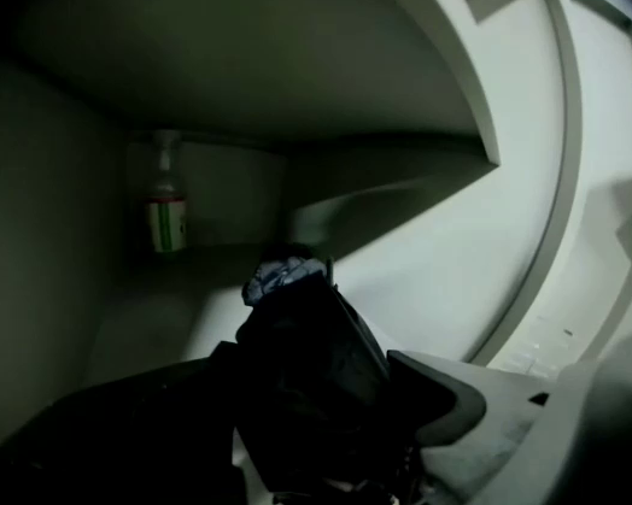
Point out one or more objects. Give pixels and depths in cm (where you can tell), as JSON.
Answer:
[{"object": "small bottle", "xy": [167, 212], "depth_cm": 22.8}, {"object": "folded black umbrella", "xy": [304, 368]}]

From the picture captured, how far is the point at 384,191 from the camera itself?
195 mm

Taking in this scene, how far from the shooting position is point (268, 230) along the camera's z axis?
38.3 cm

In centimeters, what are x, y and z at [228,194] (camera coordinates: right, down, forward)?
(-16.1, -10.9, 31.4)

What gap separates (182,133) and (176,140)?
18mm

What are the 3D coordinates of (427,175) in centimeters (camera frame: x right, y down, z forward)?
(10.7, -7.6, 15.5)

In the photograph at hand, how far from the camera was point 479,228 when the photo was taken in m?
0.123

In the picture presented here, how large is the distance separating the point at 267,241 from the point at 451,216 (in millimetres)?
336

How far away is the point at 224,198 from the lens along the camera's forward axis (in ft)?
1.024

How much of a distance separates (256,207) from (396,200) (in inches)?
10.57

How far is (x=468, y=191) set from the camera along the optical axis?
127 millimetres

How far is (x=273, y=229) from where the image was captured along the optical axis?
1.268ft

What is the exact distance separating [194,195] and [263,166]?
0.138m

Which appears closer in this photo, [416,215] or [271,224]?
[416,215]

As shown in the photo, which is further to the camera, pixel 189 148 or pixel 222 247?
pixel 222 247

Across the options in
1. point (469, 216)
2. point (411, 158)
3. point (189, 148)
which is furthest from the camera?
point (189, 148)

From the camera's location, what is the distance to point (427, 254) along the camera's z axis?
0.530ft

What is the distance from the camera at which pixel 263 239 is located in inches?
15.06
